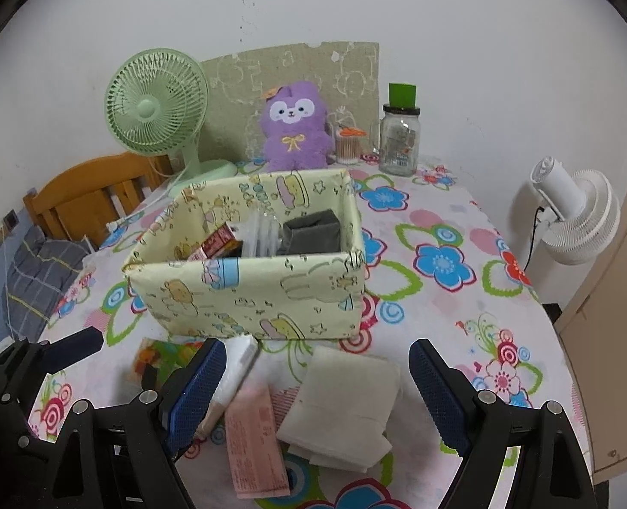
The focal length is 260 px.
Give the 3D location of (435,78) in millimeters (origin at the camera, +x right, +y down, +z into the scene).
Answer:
(276, -411, 461)

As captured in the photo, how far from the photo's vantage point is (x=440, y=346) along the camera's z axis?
0.691 ft

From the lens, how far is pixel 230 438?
155mm

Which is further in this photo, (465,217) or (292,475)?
(465,217)

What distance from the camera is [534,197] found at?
0.594 metres

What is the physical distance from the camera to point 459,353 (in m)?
0.202

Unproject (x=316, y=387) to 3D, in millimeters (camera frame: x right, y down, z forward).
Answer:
(2, 96, 175)

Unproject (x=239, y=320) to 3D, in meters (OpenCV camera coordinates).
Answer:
(-0.060, 0.053, 0.204)

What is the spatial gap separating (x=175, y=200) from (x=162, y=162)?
18.48 inches

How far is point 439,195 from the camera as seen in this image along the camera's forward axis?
428 millimetres

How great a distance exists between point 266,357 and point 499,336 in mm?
228

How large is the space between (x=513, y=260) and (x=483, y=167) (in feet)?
1.372

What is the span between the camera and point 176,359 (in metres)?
0.191

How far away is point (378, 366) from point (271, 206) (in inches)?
8.22

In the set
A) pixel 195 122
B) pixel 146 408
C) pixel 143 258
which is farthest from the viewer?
pixel 195 122

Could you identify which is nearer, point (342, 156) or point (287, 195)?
point (287, 195)

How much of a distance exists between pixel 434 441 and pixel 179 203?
335 millimetres

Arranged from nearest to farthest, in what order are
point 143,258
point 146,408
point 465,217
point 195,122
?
point 146,408 → point 143,258 → point 465,217 → point 195,122

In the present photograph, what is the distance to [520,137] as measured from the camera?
49.8 centimetres

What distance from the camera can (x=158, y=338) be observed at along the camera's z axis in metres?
0.236

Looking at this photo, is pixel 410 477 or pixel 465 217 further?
pixel 465 217

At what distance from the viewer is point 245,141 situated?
605 mm
